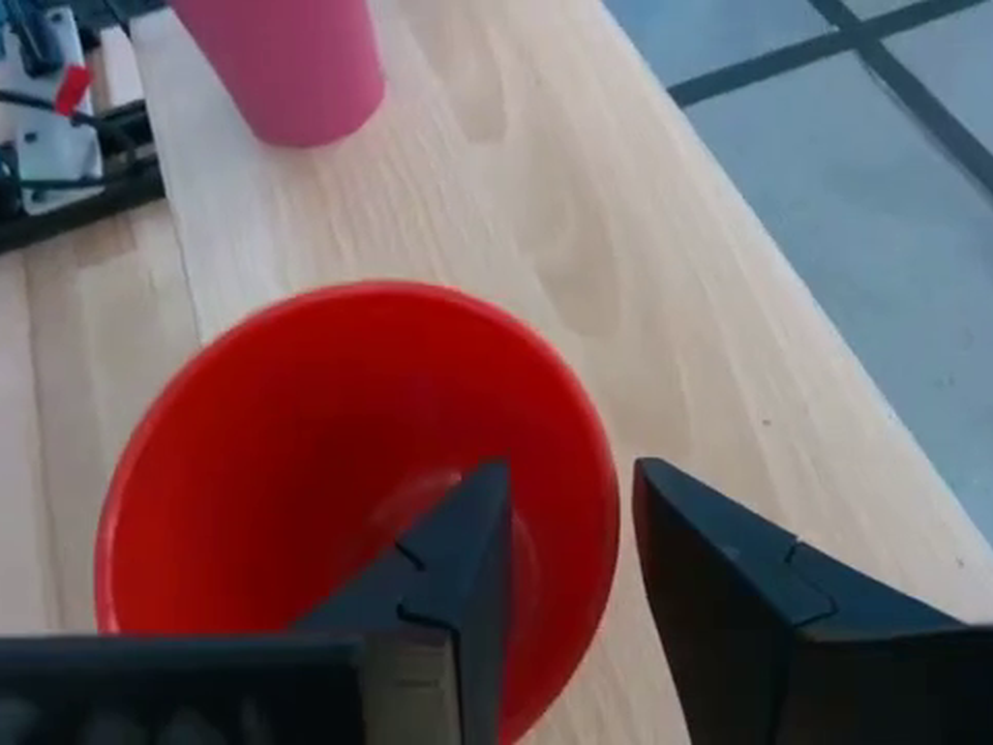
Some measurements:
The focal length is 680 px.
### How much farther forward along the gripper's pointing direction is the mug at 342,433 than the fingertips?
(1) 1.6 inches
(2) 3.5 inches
1

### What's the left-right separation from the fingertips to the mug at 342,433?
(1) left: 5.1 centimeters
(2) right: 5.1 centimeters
1

